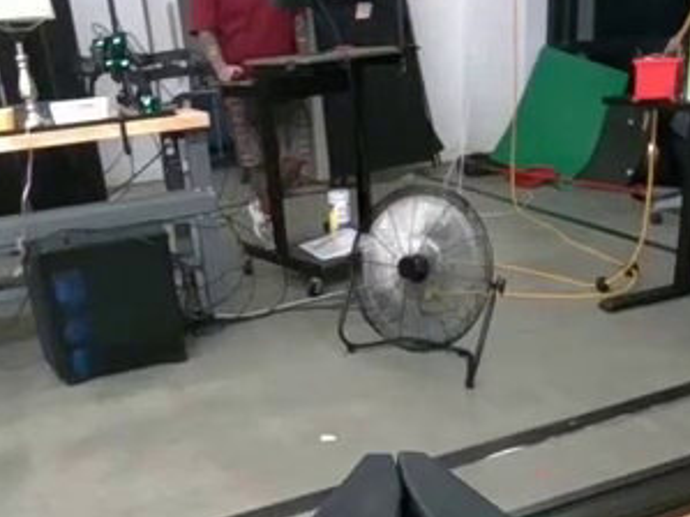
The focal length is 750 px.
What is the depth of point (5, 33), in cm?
259.8
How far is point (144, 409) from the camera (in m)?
2.345
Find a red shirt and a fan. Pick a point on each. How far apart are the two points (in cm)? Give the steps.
Red shirt: at (234, 12), depth ≈ 300.4 cm
Fan: at (423, 282), depth ≈ 232.3 cm
Gap across the image ≈ 133.8 cm
Depth gap = 300.4 - 232.3 = 68.1 cm
Distance = sqrt(gap across the image^2 + depth gap^2) = sqrt(133.8^2 + 68.1^2) = 150.1 cm
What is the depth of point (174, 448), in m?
2.104
